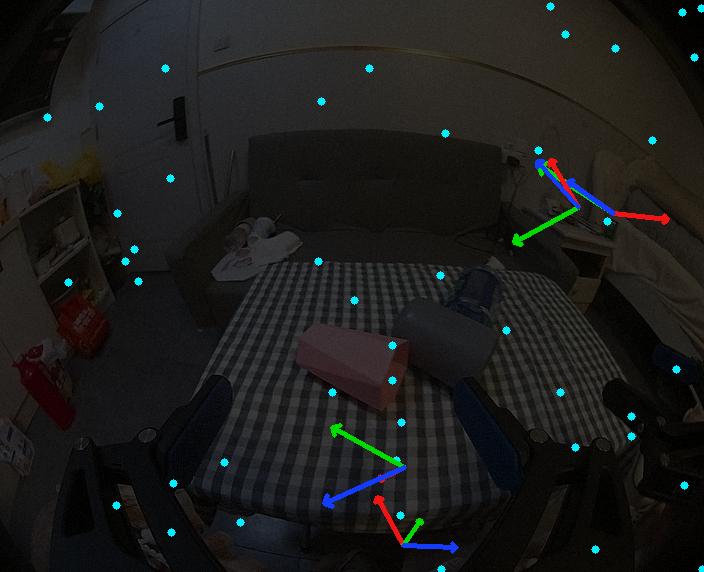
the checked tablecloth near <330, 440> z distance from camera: 0.22 m
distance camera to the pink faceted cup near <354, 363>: 0.22 m
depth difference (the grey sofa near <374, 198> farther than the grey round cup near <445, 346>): 0.85 m
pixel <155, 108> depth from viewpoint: 0.92 m
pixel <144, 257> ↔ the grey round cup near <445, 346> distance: 1.93 m
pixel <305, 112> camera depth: 1.00 m
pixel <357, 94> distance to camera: 0.94 m
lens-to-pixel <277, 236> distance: 0.99 m
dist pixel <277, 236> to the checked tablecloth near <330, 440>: 0.89 m
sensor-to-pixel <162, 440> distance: 0.06 m
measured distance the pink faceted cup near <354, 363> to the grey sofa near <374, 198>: 1.00 m
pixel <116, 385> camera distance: 0.79 m
